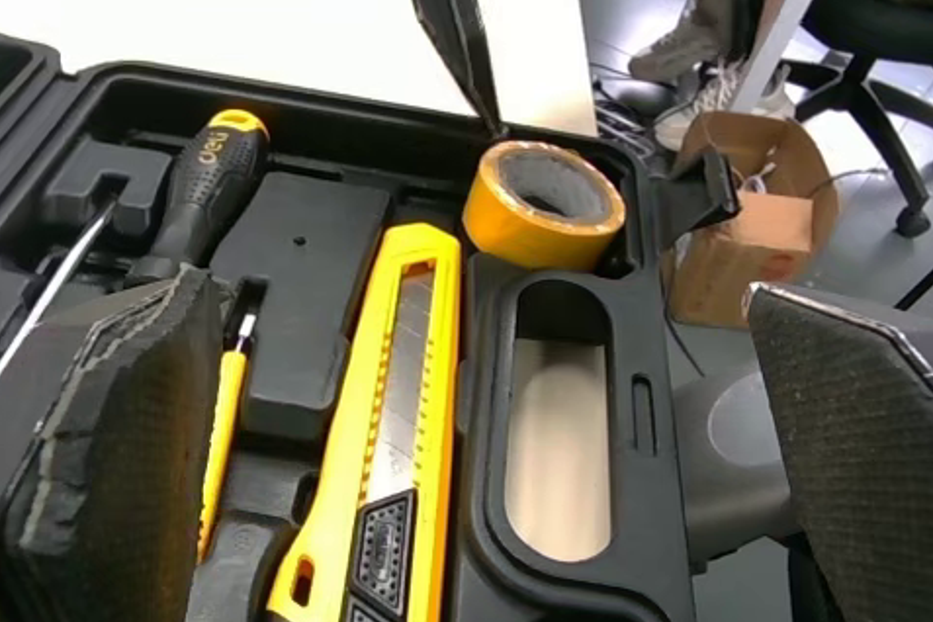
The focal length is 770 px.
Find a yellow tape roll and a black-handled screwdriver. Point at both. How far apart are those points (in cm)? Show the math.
Yellow tape roll: at (542, 210), depth ≈ 23.8 cm
Black-handled screwdriver: at (216, 173), depth ≈ 22.8 cm
Difference across the image ≈ 9.9 cm
Depth difference = 23.8 - 22.8 = 1.0 cm
Distance = sqrt(difference across the image^2 + depth difference^2) = sqrt(9.9^2 + 1.0^2) = 10.0 cm
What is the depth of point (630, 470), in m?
0.178
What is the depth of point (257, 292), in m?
0.212
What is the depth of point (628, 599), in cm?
15.7
